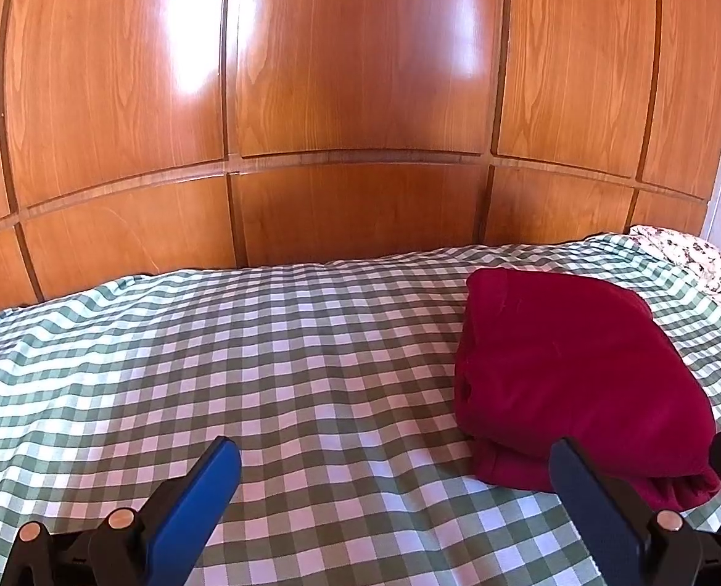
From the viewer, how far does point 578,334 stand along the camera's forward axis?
257mm

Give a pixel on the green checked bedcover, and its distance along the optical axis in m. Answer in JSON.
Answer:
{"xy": [270, 392], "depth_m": 0.297}

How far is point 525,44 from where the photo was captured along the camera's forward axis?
1.529 ft

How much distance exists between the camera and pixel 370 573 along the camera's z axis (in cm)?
16.3

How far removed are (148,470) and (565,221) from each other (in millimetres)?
746

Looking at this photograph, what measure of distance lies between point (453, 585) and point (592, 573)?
0.292ft

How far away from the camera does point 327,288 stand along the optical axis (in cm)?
43.9

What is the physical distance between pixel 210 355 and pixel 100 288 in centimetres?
25.9

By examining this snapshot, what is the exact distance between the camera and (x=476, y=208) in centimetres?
60.5

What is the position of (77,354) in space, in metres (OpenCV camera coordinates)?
(-0.315, 0.057, 0.330)

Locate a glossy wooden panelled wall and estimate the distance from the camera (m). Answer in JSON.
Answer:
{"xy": [332, 108], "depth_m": 0.485}

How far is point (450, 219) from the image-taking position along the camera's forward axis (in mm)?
606

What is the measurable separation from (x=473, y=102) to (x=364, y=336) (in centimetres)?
40.3

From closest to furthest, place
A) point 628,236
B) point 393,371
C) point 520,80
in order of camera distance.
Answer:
point 393,371 → point 520,80 → point 628,236

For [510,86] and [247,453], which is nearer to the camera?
[247,453]

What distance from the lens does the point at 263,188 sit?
0.52 metres

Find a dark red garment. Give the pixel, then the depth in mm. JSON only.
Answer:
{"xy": [566, 373], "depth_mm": 217}

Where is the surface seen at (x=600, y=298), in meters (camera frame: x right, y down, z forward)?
(0.223, 0.000, 0.304)

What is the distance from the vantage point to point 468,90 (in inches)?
19.70
